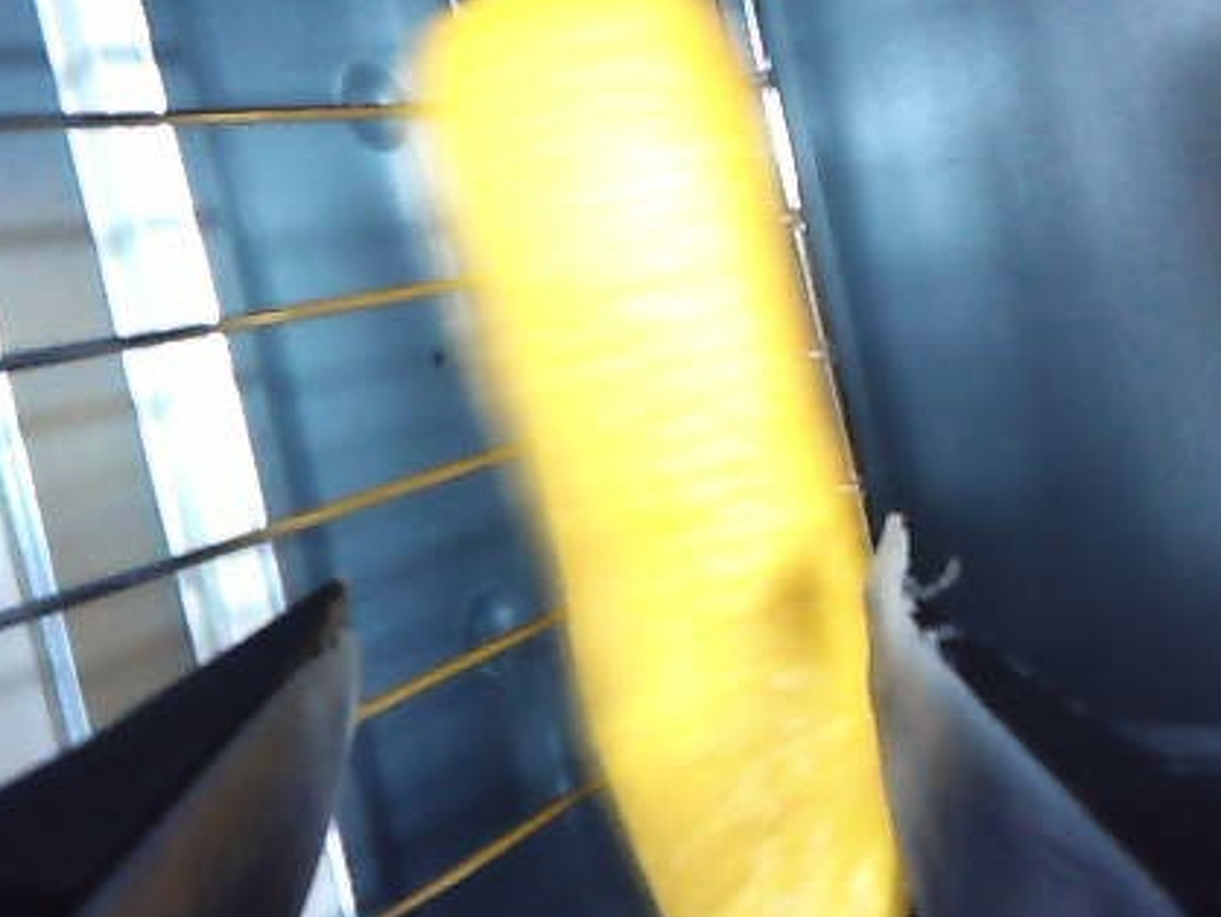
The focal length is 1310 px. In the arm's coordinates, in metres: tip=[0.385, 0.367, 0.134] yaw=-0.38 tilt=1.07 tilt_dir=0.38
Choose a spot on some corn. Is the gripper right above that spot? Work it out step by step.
Corn: pixel (673, 547)
Going straight down, the gripper lands at: (29, 647)
Gap right in the image ≈ 0.020 m
Gap up in the image ≈ 0.010 m
Image right, in the arm's axes = (cos(yaw), sin(yaw)) = (cos(-0.38), sin(-0.38)) = (0.929, -0.371)
Image up, in the arm's axes = (-sin(yaw), cos(yaw)) = (0.371, 0.929)
Move = gap right × image right + gap up × image up = 0.020 × (0.929, -0.371) + 0.010 × (0.371, 0.929) = (0.022, 0.002) m
Goal = tip + move = (0.385, 0.367) + (0.022, 0.002) = (0.407, 0.369) m
Length of the move = √(0.022² + 0.002²) = 0.022 m
Lined up (within 0.02 m)? 0.022 ≥ 0.02, so no
